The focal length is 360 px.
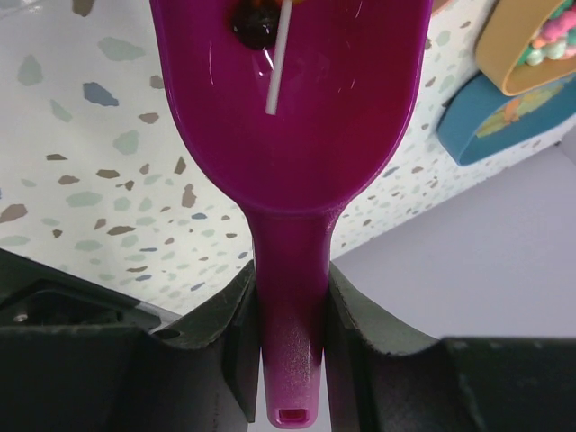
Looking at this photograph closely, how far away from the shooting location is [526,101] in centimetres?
39.5

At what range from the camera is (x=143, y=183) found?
252mm

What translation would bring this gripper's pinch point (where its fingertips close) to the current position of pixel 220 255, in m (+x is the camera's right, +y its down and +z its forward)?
(-0.083, 0.020, 0.253)

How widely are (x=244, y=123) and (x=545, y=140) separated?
68.4 cm

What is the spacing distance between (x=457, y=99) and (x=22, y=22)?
1.097ft

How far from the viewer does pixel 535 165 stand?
679mm

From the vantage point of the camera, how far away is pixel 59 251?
0.27 m

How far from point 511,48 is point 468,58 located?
5.1 centimetres

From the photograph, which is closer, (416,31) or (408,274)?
(416,31)

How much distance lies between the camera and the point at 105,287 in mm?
347

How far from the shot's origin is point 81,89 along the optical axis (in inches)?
6.98

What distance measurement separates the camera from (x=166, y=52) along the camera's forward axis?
7.9 centimetres

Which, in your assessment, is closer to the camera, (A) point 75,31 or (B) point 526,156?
(A) point 75,31

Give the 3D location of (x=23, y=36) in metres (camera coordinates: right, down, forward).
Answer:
(-0.115, -0.078, 0.148)

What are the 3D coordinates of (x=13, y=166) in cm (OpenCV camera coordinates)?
(-15.7, -3.1, 19.5)

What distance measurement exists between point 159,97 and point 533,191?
69.6cm

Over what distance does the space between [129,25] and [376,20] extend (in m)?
0.14

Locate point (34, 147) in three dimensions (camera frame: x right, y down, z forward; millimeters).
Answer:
(-142, -41, 191)

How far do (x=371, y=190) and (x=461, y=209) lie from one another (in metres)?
0.31

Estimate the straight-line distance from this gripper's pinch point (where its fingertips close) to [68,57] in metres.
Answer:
0.14

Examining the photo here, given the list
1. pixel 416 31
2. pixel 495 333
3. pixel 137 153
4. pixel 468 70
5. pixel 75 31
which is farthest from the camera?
pixel 495 333

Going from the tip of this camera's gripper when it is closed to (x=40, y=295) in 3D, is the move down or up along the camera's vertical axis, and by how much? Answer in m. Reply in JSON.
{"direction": "down", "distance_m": 0.043}

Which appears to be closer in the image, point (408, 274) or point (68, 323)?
point (68, 323)

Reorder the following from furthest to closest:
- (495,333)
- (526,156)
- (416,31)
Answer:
(526,156) > (495,333) > (416,31)

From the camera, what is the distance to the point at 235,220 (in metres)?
0.35

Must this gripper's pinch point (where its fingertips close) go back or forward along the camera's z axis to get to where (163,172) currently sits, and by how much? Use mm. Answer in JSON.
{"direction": "forward", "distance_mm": 103}

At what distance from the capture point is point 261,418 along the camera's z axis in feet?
1.87
